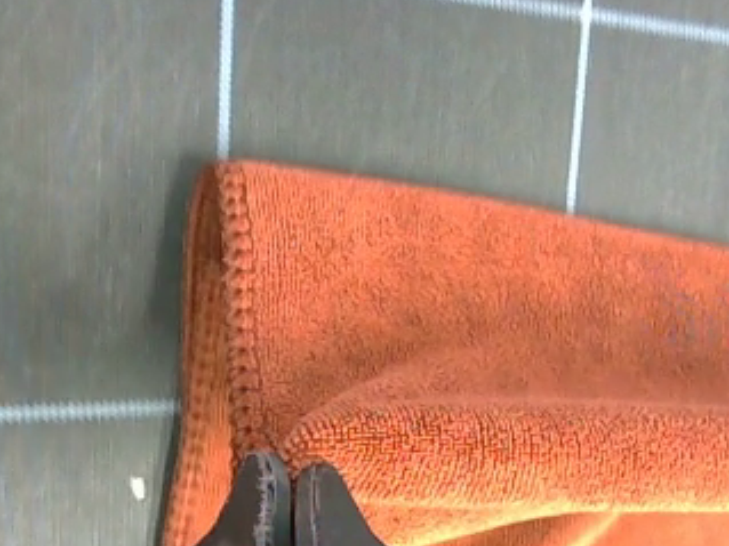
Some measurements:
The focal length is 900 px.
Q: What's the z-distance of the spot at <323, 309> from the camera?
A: 20.7 cm.
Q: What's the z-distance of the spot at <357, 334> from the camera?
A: 20.9 cm.
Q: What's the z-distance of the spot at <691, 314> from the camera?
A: 27.0 cm.
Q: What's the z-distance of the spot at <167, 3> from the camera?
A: 21.4 cm.
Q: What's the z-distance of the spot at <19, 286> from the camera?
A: 20.3 cm.
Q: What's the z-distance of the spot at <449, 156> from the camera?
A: 24.8 cm.
